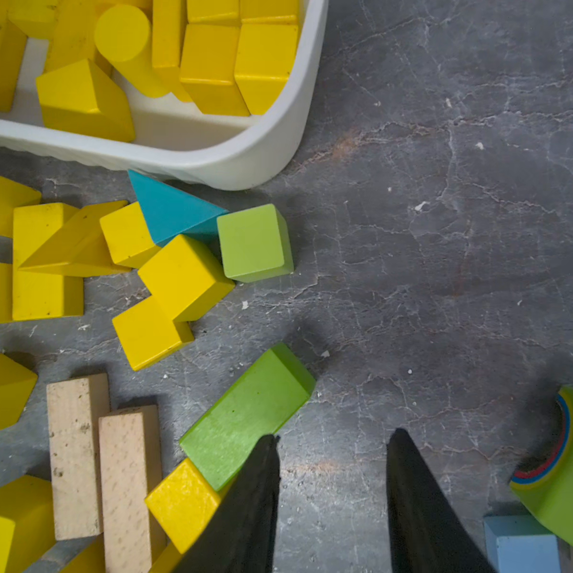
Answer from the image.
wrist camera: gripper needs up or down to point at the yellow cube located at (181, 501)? down
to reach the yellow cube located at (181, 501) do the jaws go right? no
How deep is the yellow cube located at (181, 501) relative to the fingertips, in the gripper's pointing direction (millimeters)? 27
